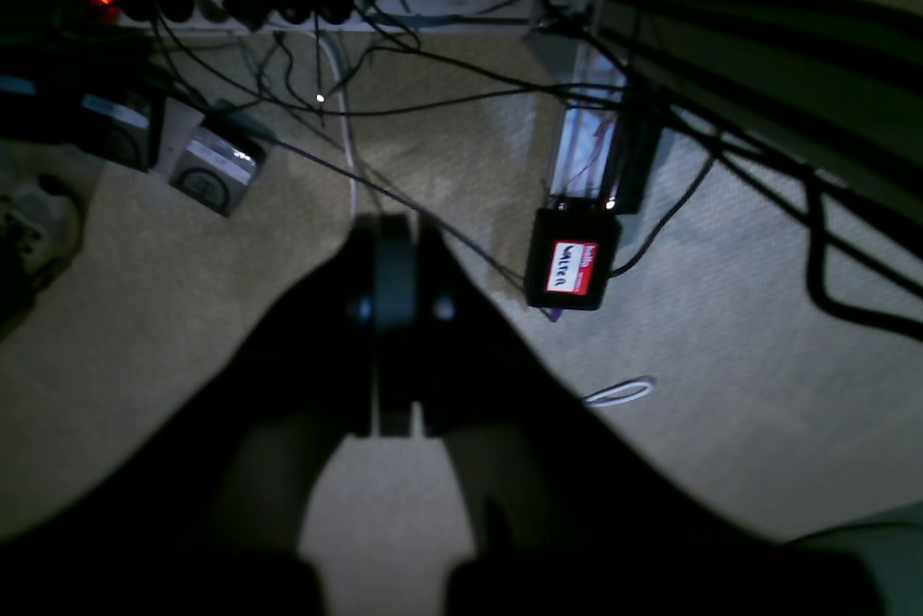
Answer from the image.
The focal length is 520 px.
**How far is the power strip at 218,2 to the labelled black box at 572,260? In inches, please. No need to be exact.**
17 inches

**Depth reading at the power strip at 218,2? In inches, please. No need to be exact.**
19 inches

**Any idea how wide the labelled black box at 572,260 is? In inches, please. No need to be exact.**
4 inches

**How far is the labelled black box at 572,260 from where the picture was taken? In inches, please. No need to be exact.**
23 inches

